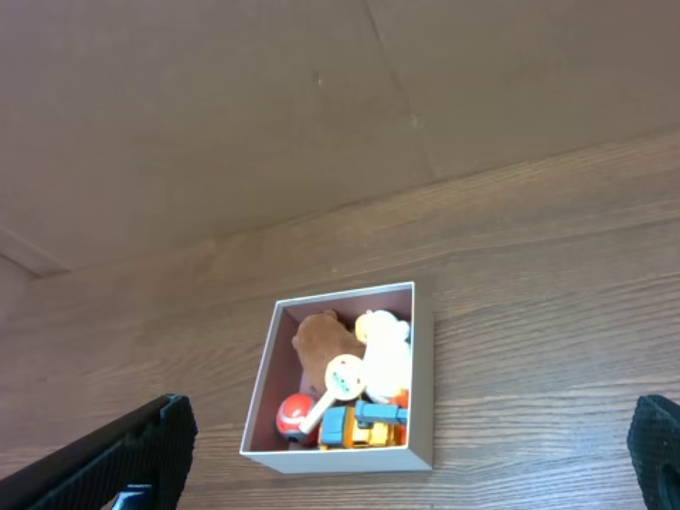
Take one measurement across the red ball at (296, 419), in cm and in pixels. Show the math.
Actual span ≈ 5.2 cm
Edges: (296, 394), (296, 441)
Span in pixels = 441 - 394 = 47 px
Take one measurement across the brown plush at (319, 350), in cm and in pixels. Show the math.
Actual span ≈ 6.9 cm
Edges: (301, 366), (345, 328)
Span in pixels = √((345 - 301)² + (366 - 328)²) = 58 px
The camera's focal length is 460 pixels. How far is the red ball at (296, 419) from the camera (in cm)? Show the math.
Depth = focal length · actual span / span in pixels = 460 · 5.2 / 47 = 50.9 cm
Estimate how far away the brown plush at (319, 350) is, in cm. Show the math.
Depth = focal length · actual span / span in pixels = 460 · 6.9 / 58 = 54.7 cm
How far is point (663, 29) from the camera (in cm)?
56.3
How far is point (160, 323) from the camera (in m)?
0.791
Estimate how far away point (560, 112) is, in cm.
66.1
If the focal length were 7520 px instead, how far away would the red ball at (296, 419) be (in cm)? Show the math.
Depth = focal length · actual span / span in pixels = 7520 · 5.2 / 47 = 832.0 cm
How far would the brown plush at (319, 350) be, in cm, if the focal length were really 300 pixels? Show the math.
Depth = focal length · actual span / span in pixels = 300 · 6.9 / 58 = 35.7 cm
